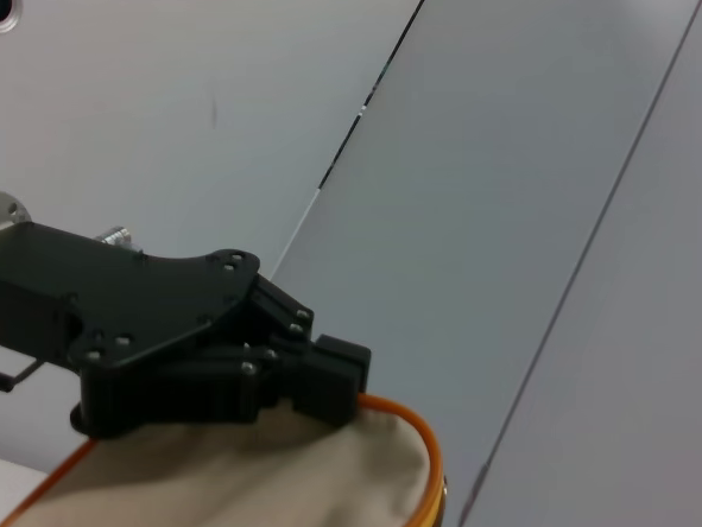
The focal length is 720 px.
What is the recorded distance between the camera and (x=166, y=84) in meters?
0.806

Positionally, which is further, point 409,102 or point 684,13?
point 409,102

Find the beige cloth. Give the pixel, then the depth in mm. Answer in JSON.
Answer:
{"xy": [265, 488], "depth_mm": 200}

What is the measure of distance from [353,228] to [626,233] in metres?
0.338

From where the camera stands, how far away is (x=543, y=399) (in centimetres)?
58.9

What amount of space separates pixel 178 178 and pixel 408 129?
27.8 cm

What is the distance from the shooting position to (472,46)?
2.813ft

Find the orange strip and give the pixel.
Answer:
[435,462]

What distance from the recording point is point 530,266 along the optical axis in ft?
2.143

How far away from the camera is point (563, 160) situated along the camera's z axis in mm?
684

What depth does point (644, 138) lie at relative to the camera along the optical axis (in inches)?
25.39

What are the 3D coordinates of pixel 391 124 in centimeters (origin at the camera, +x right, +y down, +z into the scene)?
(5.1, -17.5, 90.1)

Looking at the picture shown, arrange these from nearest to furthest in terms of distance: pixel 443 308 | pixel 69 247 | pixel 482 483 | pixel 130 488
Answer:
pixel 130 488
pixel 69 247
pixel 482 483
pixel 443 308

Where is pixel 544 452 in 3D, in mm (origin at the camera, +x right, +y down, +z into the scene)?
(152, 148, 565)

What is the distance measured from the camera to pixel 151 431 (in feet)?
0.697

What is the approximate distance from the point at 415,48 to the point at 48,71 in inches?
17.73

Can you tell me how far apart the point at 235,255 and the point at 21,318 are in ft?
0.235

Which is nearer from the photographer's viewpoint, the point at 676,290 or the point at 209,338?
the point at 209,338

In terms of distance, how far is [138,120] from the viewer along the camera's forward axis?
79.5cm
